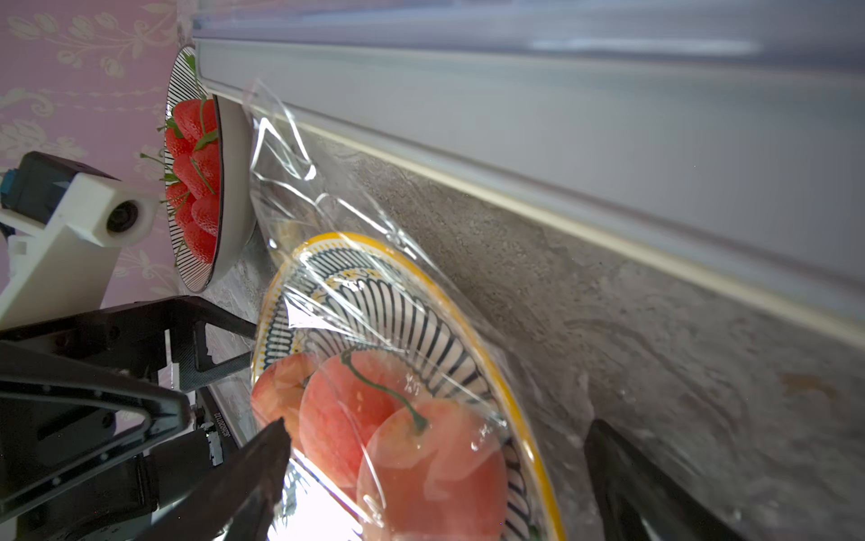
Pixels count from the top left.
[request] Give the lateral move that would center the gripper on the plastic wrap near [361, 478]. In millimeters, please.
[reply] left 23 millimeters
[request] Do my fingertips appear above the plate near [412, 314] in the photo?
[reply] no
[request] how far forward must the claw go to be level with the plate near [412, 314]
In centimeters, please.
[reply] 4.4 centimeters
